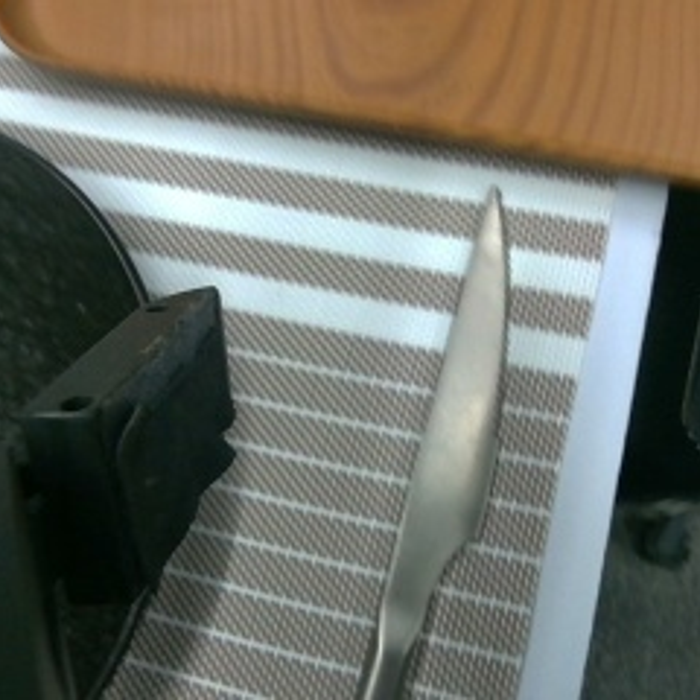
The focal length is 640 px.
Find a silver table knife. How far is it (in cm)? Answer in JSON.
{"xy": [453, 438], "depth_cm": 17.3}
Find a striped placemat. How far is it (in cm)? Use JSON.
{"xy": [293, 293], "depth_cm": 18.7}
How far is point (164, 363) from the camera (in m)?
0.08
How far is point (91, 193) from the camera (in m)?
0.20
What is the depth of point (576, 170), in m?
0.18
